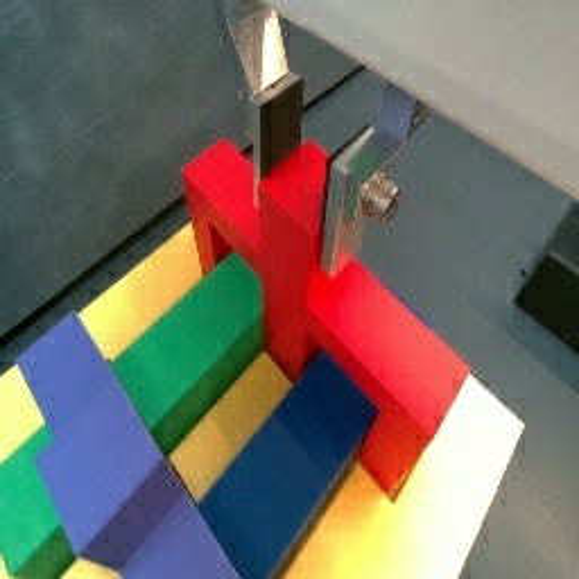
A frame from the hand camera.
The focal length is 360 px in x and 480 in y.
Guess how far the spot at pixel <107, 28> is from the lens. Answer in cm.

Close to 30.3 centimeters.

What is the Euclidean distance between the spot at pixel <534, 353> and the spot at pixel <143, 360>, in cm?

Straight line: 29.0 centimeters.

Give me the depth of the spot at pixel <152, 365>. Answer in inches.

I'd estimate 7.0 inches.

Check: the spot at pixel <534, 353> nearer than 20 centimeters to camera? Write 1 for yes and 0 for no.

0

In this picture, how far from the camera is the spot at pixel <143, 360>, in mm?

It's 179 millimeters away.

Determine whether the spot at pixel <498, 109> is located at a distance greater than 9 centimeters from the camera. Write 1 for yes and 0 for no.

0

